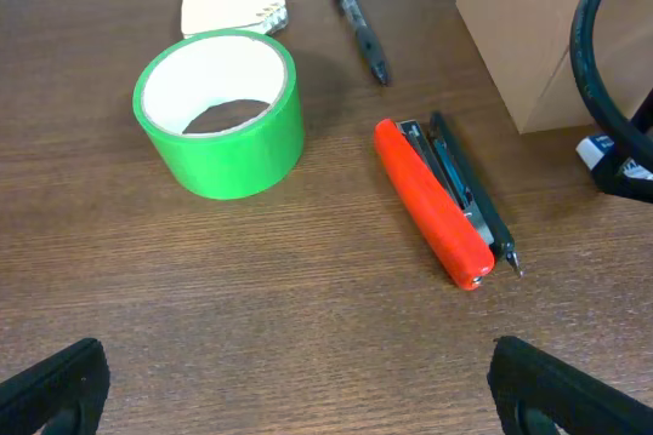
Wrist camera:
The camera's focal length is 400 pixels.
tip-to-green tape roll at pixel <228, 66> offset ... left by 48 mm, up by 50 mm, forward by 193 mm
fingertip move to the black pen at pixel <367, 36> ... right by 45 mm, up by 66 mm, forward by 242 mm
